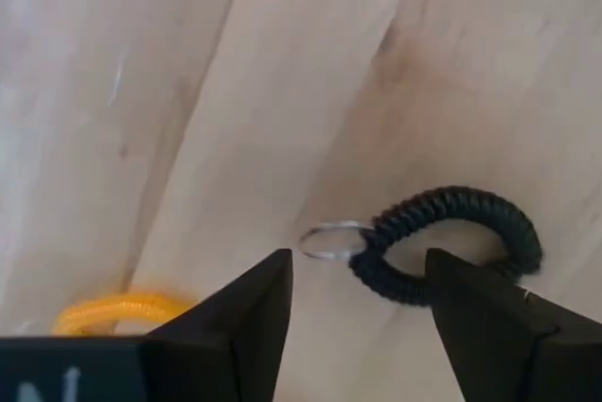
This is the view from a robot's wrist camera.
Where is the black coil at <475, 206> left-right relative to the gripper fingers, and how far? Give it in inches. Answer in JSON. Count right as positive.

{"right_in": 1.6}

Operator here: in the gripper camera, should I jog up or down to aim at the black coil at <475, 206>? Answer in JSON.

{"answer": "up"}

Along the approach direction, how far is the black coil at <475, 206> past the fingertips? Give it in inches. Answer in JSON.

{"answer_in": 0.7}

